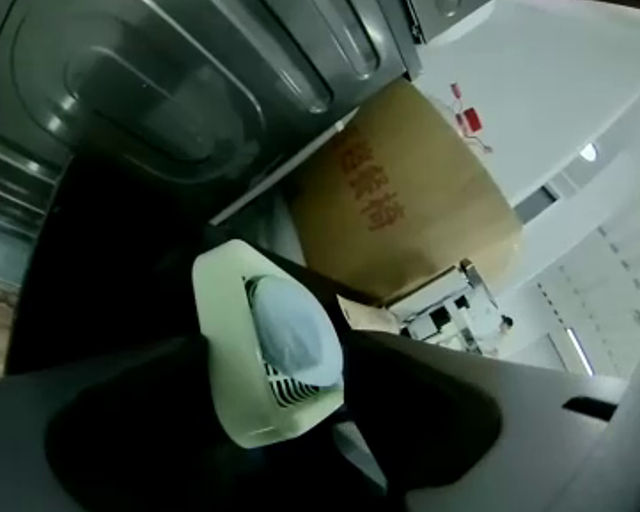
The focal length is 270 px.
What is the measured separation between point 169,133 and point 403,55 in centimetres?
40.4

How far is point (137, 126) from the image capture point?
1.017ft

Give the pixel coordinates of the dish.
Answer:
(266, 355)

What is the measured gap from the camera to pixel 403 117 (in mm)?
612

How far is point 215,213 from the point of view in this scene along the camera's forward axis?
543 millimetres

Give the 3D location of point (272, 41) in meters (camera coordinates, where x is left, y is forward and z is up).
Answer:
(0.056, 0.282, 0.283)

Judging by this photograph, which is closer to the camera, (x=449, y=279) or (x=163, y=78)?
(x=163, y=78)

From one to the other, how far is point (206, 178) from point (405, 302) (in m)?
0.425

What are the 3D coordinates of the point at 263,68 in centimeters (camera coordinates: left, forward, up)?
(7.3, 31.1, 26.2)

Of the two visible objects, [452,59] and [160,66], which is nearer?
[160,66]

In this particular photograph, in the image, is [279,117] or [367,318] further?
[279,117]

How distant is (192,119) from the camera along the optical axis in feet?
1.110

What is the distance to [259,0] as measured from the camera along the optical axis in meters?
0.231

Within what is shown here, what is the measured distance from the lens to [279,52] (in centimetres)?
29.8

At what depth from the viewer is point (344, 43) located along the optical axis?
31.8 cm

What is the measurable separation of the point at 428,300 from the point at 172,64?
21.17 inches

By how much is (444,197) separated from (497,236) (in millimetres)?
130

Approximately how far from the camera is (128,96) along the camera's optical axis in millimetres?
267
